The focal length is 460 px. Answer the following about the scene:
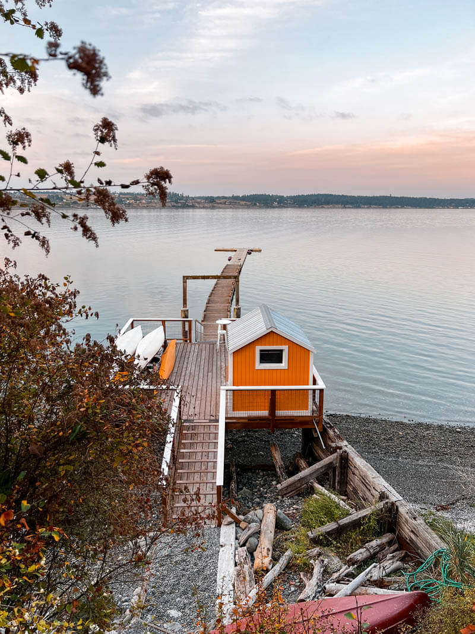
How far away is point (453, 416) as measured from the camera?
21.3m

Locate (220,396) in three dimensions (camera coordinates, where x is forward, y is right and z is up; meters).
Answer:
(11.84, -0.44, -2.06)

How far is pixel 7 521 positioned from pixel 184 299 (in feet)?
64.6

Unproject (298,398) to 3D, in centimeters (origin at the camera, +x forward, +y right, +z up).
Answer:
(1193, 159, -213)

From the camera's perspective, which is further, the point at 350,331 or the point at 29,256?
the point at 29,256

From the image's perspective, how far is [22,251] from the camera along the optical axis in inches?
2662

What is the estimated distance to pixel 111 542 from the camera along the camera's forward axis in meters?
4.49

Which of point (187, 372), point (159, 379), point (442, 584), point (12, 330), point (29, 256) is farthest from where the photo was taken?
point (29, 256)

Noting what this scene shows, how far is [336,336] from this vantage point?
105ft

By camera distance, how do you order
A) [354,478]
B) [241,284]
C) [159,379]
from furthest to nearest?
[241,284]
[354,478]
[159,379]

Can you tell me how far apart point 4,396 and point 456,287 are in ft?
159

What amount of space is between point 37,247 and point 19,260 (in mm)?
16470

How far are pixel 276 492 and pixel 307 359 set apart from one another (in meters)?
3.41

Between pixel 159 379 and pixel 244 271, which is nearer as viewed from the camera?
pixel 159 379

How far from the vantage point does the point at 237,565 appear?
791 cm

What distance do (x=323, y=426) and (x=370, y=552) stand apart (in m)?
5.08

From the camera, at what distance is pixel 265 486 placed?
1226 centimetres

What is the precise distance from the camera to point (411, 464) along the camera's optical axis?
1552 centimetres

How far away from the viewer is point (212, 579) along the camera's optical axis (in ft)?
24.6

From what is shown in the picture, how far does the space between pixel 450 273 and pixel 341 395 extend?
125 ft

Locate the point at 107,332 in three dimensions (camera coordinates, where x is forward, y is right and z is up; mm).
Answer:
(30859, -8744, -1040)

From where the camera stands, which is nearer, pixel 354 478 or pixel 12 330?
pixel 12 330

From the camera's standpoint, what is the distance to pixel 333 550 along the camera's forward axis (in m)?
8.20
